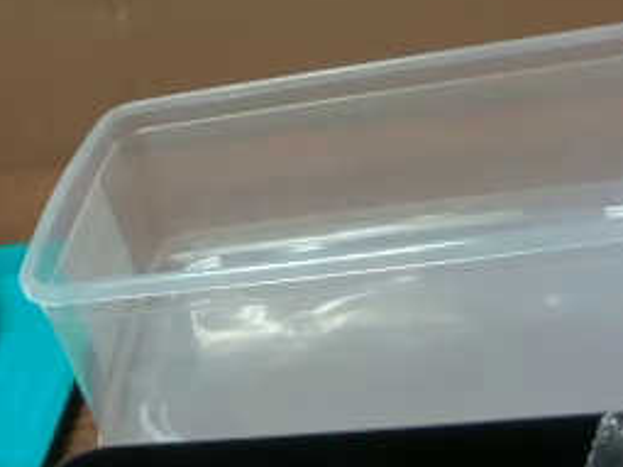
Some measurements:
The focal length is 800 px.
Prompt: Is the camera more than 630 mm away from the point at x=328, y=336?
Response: No

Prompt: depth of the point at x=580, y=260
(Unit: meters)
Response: About 0.28 m

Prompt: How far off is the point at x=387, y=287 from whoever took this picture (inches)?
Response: About 11 in

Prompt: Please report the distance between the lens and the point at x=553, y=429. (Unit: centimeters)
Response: About 28 cm

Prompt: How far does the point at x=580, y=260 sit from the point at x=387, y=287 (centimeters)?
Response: About 6 cm

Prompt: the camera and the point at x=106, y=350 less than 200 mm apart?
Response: No

